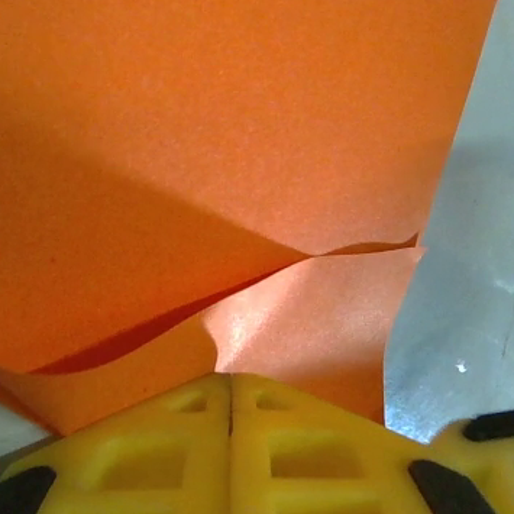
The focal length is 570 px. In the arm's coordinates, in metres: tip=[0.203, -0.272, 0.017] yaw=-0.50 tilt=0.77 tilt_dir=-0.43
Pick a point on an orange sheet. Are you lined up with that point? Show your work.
Orange sheet: at (184, 65)
Going straight down, the gripper lands at: (227, 400)
Offset right in the image ≈ -0.007 m
Offset up in the image ≈ 0.056 m
Image right, in the arm's axes = (cos(yaw), sin(yaw)) = (cos(-0.50), sin(-0.50)) = (0.878, -0.479)
Image up, in the arm's axes = (-sin(yaw), cos(yaw)) = (0.479, 0.878)
Move = offset right × image right + offset up × image up = -0.007 × (0.878, -0.479) + 0.056 × (0.479, 0.878) = (0.021, 0.053) m
New position = tip + move = (0.203, -0.272) + (0.021, 0.053) = (0.224, -0.219) m
Length of the move = √(0.021² + 0.053²) = 0.057 m
Lined up (within 0.02 m)? 0.057 ≥ 0.02, so no
